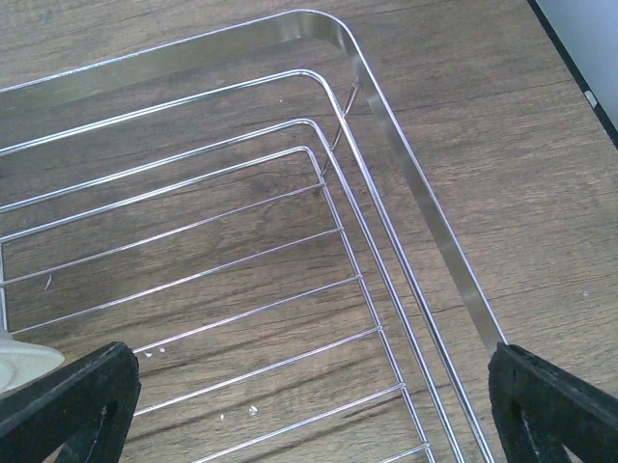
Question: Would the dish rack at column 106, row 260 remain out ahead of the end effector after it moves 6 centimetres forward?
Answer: yep

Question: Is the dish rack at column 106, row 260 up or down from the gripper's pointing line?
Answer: down

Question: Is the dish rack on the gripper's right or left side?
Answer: left

